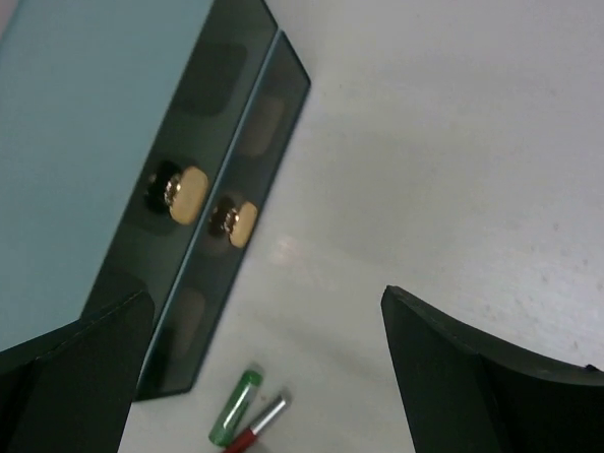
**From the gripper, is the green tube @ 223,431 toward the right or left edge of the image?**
left

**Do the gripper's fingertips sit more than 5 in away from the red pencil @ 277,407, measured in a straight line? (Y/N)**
Y

